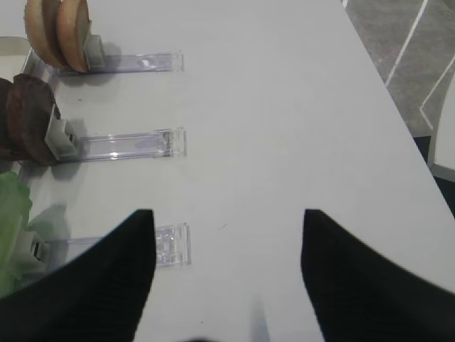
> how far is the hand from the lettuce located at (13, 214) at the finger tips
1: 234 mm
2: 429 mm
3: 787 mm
1
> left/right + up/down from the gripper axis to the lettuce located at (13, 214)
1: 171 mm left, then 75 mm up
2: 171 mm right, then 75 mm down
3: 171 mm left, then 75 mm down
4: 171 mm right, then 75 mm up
3
